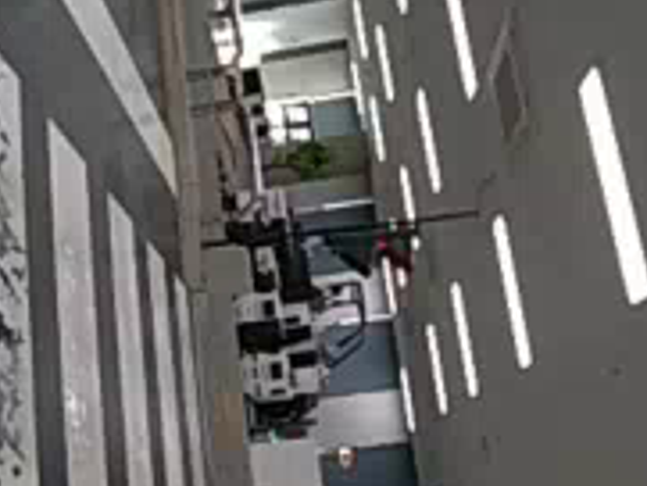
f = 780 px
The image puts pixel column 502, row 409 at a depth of 755 cm.
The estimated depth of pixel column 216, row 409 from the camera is 703 cm.
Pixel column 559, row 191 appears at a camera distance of 532 cm.
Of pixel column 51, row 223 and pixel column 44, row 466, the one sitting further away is pixel column 51, row 223.
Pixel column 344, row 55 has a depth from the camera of 1278 cm.
